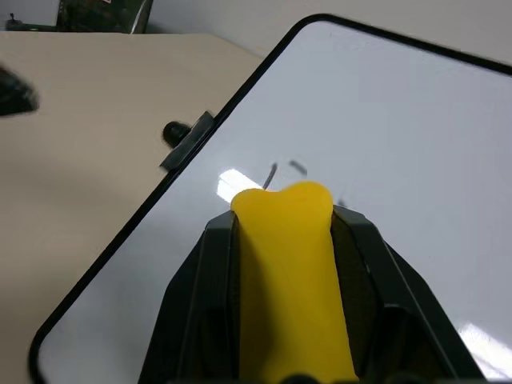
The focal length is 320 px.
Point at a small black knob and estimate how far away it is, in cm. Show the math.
Location: (174, 131)
Opposite edges: (165, 141), (183, 124)
Apparent span = √((183 − 165)² + (141 − 124)²) = 25 px
True span ≈ 1.1 cm
Distance = focal length × true span ÷ apparent span = 320 × 1.1 ÷ 25 = 14.1 cm
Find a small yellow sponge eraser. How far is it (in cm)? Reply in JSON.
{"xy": [292, 319], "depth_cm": 8.5}
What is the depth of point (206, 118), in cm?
14.5
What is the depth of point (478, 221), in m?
0.102
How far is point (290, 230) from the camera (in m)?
0.093
